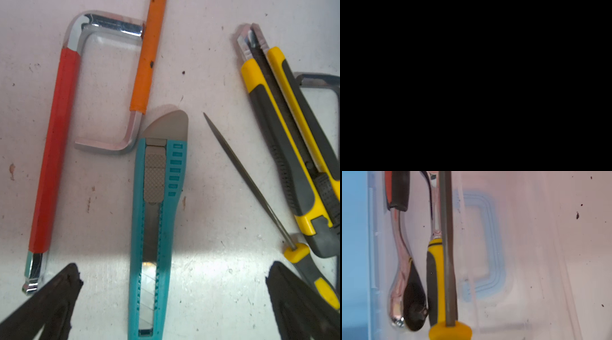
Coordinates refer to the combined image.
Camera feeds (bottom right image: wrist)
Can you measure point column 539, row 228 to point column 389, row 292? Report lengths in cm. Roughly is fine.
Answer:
It's about 21 centimeters.
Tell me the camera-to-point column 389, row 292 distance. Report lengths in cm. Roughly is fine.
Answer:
Roughly 15 centimeters from the viewpoint.
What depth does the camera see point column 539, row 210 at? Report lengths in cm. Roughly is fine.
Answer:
It's about 30 centimeters away.
